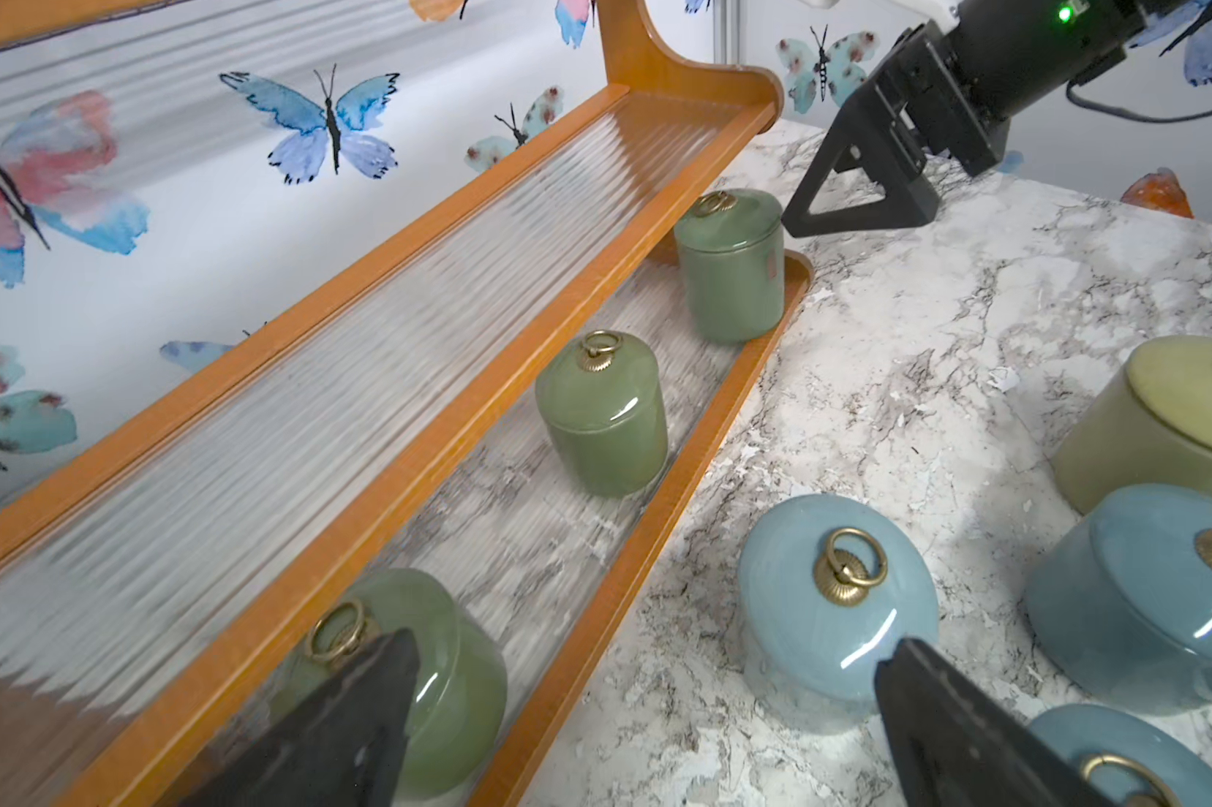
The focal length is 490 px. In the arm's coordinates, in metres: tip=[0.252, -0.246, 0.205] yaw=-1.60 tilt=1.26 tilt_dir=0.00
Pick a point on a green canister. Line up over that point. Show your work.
Green canister: pixel (729, 235)
Going straight down, the gripper lands at: (684, 800)
Offset right in the picture ≈ 0.053 m
Offset up in the picture ≈ 0.270 m
Picture right, in the arm's axes = (cos(yaw), sin(yaw)) = (cos(-1.60), sin(-1.60)) = (-0.029, -1.000)
Picture up, in the arm's axes = (-sin(yaw), cos(yaw)) = (1.000, -0.029)
Move = offset right × picture right + offset up × picture up = 0.053 × (-0.029, -1.000) + 0.270 × (1.000, -0.029) = (0.268, -0.061) m
Target = tip + move = (0.252, -0.246) + (0.268, -0.061) = (0.520, -0.307) m
Length of the move = √(0.268² + (-0.061)²) = 0.275 m
Already lined up (within 0.02 m)? 0.275 ≥ 0.02, so no
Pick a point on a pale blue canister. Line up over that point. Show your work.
Pale blue canister: pixel (1134, 762)
Going straight down, the gripper lands at: (684, 800)
Offset right in the picture ≈ 0.150 m
Offset up in the picture ≈ -0.002 m
Picture right, in the arm's axes = (cos(yaw), sin(yaw)) = (cos(-1.60), sin(-1.60)) = (-0.029, -1.000)
Picture up, in the arm's axes = (-sin(yaw), cos(yaw)) = (1.000, -0.029)
Move = offset right × picture right + offset up × picture up = 0.150 × (-0.029, -1.000) + (-0.002) × (1.000, -0.029) = (-0.006, -0.150) m
Target = tip + move = (0.252, -0.246) + (-0.006, -0.150) = (0.246, -0.396) m
Length of the move = √((-0.006)² + (-0.150)²) = 0.150 m
Already lined up (within 0.02 m)? 0.150 ≥ 0.02, so no
